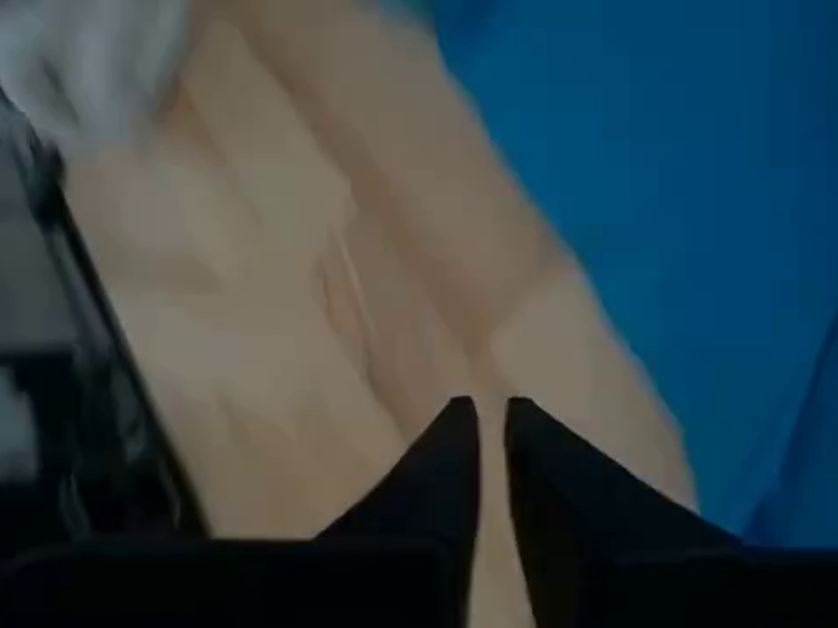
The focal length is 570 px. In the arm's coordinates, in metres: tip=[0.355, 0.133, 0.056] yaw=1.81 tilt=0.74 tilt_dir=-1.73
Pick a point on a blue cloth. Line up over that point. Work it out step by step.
Blue cloth: pixel (704, 124)
Going straight down, the gripper lands at: (620, 367)
Gap right in the image ≈ 0.019 m
Gap up in the image ≈ 0.063 m
Image right, in the arm's axes = (cos(yaw), sin(yaw)) = (cos(1.81), sin(1.81)) = (-0.237, 0.972)
Image up, in the arm's axes = (-sin(yaw), cos(yaw)) = (-0.972, -0.237)
Move = gap right × image right + gap up × image up = 0.019 × (-0.237, 0.972) + 0.063 × (-0.972, -0.237) = (-0.066, 0.004) m
New position = tip + move = (0.355, 0.133) + (-0.066, 0.004) = (0.289, 0.137) m
Length of the move = √((-0.066)² + 0.004²) = 0.066 m
Lined up to begin with (within 0.02 m)? 0.066 ≥ 0.02, so no
